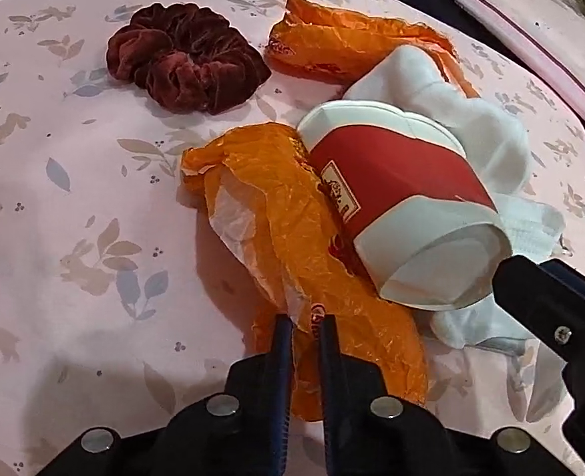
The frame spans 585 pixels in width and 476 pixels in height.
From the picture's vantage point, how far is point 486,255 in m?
0.131

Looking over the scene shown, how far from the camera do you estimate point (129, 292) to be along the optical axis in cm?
15.3

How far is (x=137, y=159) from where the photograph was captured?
0.181 metres

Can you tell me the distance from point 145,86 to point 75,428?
16.1 cm

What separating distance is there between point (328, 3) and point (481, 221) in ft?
0.855

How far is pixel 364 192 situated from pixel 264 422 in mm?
86

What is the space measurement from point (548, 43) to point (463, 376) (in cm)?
39.8

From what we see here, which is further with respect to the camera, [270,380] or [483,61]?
[483,61]

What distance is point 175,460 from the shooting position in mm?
64

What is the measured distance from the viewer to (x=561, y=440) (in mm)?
172

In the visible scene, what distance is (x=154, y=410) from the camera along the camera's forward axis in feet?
0.447

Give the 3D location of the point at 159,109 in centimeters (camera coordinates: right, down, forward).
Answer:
(-6.9, -6.6, 19.8)

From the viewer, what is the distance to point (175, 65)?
18.3 centimetres

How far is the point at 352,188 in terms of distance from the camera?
14.2cm

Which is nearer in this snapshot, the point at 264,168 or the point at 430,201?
the point at 430,201

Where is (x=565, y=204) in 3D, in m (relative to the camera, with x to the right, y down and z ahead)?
(0.214, -0.024, 0.271)

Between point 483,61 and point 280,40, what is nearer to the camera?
point 280,40
